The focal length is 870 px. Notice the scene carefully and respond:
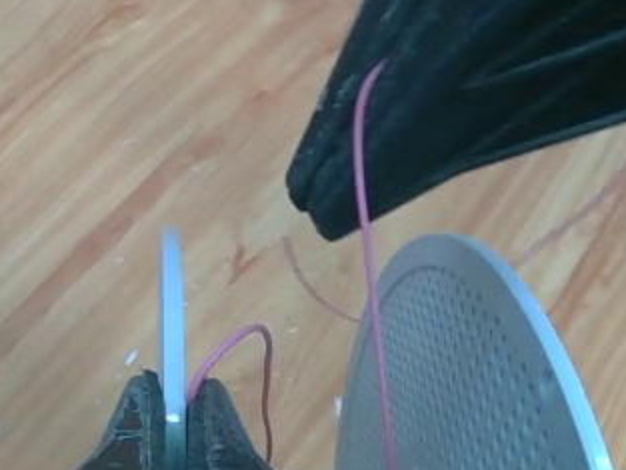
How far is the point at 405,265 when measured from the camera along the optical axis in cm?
21.4

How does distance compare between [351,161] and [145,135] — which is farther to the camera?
[145,135]

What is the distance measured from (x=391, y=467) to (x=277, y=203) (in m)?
0.267

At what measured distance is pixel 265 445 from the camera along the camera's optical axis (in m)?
0.385

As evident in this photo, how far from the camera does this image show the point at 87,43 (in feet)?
1.637

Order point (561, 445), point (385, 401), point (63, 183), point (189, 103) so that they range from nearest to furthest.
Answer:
point (561, 445) < point (385, 401) < point (63, 183) < point (189, 103)

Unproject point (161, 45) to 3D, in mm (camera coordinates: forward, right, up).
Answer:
(506, -90, 111)

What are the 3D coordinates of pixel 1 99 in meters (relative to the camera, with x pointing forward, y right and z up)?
(0.468, -0.174, 0.076)

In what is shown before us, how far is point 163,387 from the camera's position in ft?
0.426

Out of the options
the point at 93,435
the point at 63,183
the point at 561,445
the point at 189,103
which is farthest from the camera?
the point at 189,103

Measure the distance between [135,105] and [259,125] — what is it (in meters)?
0.070

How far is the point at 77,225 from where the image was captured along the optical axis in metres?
0.431

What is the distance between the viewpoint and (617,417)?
421mm

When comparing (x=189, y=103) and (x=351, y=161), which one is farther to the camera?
(x=189, y=103)

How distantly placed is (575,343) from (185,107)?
9.35 inches

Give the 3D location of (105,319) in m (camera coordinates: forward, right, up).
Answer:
(0.406, -0.101, -0.040)

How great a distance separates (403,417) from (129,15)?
37.8cm

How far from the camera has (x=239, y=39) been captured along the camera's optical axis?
51.7 cm

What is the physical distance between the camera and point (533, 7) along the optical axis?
142mm

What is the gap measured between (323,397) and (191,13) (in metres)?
0.253

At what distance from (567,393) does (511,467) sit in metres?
0.024

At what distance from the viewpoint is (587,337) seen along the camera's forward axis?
44.2cm
